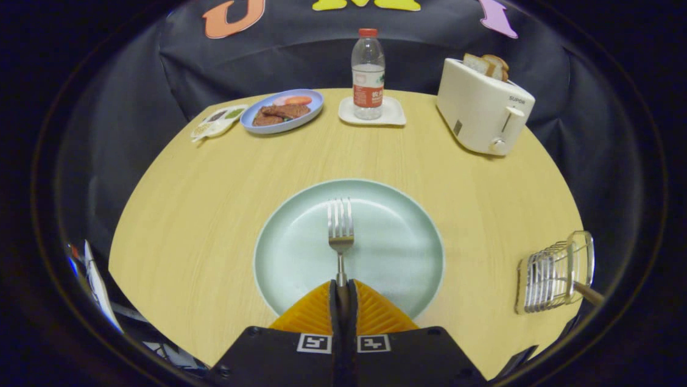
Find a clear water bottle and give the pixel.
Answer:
(367, 75)

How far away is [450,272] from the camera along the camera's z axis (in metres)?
0.181

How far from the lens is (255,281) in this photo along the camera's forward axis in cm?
16.3

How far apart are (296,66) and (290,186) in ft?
1.802

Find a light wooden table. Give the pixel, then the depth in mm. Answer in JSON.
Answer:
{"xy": [195, 218], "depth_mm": 248}

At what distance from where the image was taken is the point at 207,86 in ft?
1.792

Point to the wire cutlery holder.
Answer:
(551, 273)

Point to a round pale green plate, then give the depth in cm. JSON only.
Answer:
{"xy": [293, 248], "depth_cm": 21.0}

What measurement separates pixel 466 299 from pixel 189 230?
39.7cm

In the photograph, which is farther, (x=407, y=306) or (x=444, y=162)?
(x=444, y=162)

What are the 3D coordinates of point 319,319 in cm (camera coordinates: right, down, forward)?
(-1.3, 7.7, 8.4)

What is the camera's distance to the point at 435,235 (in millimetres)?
192

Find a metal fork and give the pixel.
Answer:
[340, 227]

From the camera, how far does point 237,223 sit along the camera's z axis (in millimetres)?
241

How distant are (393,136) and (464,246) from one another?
0.826ft

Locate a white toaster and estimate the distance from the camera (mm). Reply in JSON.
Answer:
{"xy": [482, 105], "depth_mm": 220}

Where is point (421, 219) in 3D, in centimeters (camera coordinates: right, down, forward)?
(8.9, 3.4, 20.9)

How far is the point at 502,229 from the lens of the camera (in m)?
0.206

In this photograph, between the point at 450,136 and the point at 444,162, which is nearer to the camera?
the point at 444,162

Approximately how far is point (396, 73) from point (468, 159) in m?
0.441

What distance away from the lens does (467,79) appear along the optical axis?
226 millimetres

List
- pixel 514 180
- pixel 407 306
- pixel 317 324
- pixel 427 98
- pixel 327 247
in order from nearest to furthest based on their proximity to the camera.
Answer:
pixel 317 324 → pixel 407 306 → pixel 327 247 → pixel 514 180 → pixel 427 98

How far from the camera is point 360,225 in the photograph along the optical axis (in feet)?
0.744
